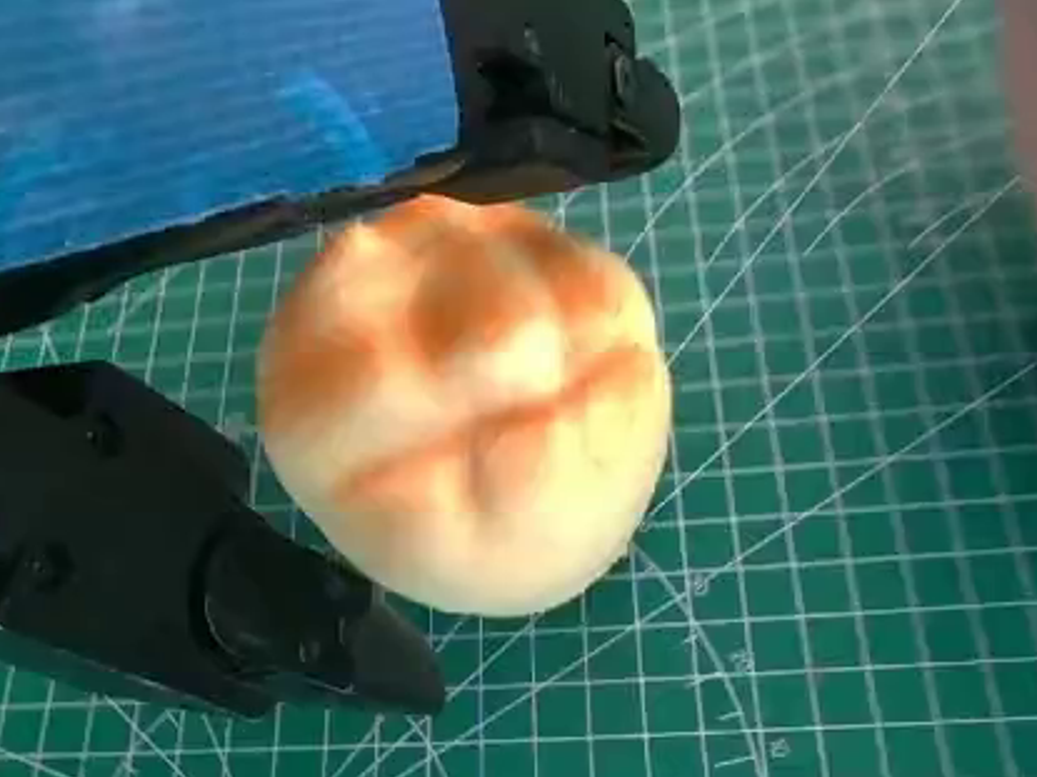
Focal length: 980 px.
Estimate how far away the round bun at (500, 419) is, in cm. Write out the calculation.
Real size ≈ 6.5 cm
Edge pixels: (275, 307), (653, 496)
Apparent size = √((653 - 275)² + (496 - 307)²) = 423 px
Distance from the camera = focal length · real size / apparent size = 980 · 6.5 / 423 = 15.1 cm
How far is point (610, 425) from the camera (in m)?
0.143
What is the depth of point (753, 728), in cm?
17.1
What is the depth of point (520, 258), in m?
0.146
